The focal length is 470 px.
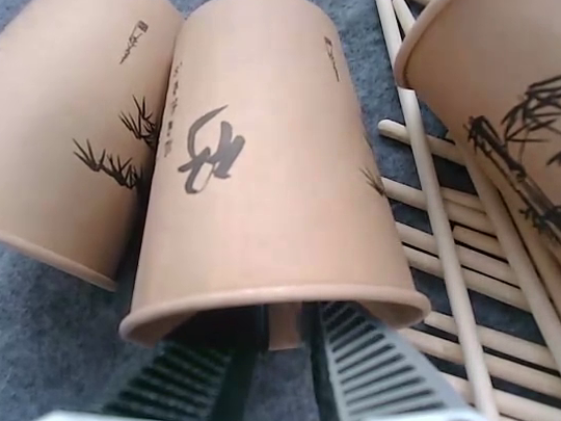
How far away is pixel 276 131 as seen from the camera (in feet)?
0.339

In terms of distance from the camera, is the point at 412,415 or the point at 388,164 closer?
the point at 412,415

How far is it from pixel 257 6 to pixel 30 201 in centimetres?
7.5

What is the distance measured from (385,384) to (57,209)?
0.088 m

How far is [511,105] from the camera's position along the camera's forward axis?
0.101m

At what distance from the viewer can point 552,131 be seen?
9.6 centimetres

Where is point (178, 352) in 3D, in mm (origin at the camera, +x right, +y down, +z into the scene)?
(-20, 29, 94)

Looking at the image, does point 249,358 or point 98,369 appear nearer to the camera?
point 249,358

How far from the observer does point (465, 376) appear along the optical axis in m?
0.137

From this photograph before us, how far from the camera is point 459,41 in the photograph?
103 mm

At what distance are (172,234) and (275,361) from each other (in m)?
0.071

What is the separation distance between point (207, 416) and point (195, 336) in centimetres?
2.2

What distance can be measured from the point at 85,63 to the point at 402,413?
11.5cm

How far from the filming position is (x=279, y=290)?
0.082 metres

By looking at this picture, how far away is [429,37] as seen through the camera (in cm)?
10.8

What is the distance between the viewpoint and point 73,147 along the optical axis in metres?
0.122

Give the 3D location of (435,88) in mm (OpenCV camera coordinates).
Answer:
(38, -30, 116)

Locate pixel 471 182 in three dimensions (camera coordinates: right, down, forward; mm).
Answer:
(62, -9, 152)

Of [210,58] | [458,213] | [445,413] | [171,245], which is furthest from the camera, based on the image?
[458,213]

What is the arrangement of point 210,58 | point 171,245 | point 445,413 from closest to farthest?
point 445,413 < point 171,245 < point 210,58

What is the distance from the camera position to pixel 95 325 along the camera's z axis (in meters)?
0.166

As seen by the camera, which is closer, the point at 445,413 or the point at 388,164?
the point at 445,413

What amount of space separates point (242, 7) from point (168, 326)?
83 millimetres
